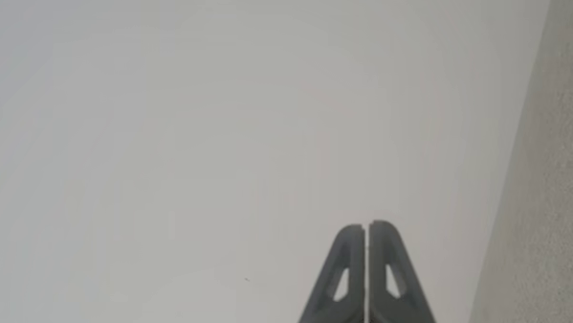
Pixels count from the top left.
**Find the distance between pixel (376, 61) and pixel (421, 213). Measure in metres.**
0.230 m

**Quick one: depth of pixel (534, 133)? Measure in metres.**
0.348 m

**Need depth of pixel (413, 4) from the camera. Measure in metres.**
0.528 m

